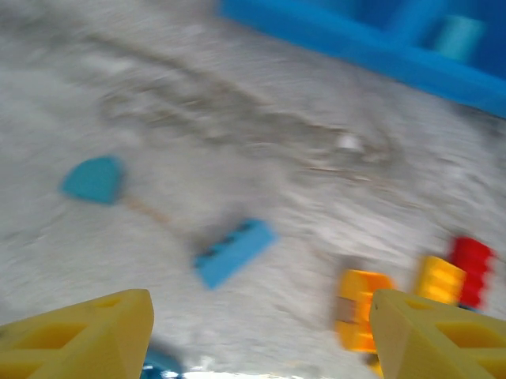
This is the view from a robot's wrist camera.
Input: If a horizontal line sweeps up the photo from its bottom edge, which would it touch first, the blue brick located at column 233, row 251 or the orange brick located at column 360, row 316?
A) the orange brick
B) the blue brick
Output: A
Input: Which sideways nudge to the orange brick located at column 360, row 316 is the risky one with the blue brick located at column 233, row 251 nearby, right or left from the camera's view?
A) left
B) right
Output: A
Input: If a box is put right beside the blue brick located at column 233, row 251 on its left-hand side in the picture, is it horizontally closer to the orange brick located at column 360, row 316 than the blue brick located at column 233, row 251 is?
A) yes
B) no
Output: B
